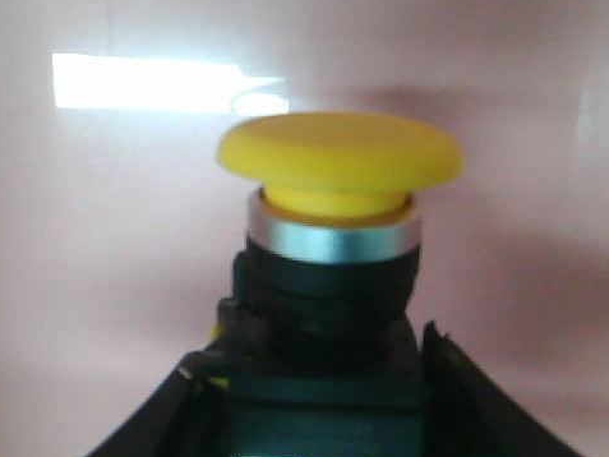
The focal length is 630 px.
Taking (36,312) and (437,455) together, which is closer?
(437,455)

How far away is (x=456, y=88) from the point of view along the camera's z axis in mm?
163

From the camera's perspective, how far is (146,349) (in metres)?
0.183

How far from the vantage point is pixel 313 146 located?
0.298ft

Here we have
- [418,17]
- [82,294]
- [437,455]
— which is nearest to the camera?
[437,455]

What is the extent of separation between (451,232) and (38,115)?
0.376 feet

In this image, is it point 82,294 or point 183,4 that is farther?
point 82,294

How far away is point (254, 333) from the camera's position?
10.7cm

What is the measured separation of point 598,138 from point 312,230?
0.109m

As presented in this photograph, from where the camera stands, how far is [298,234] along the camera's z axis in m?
0.091

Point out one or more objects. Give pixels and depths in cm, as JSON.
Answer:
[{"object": "button", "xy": [340, 152], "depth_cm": 8.9}]

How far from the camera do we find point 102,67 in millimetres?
163

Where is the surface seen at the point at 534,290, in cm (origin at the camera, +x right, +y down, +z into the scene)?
(6.4, 1.7, 17.7)

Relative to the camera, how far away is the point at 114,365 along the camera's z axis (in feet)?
0.606

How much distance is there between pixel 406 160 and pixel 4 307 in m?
0.139

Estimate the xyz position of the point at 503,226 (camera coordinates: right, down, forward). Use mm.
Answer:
(54, -1, 172)

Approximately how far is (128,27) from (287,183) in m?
0.094

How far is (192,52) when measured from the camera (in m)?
0.162
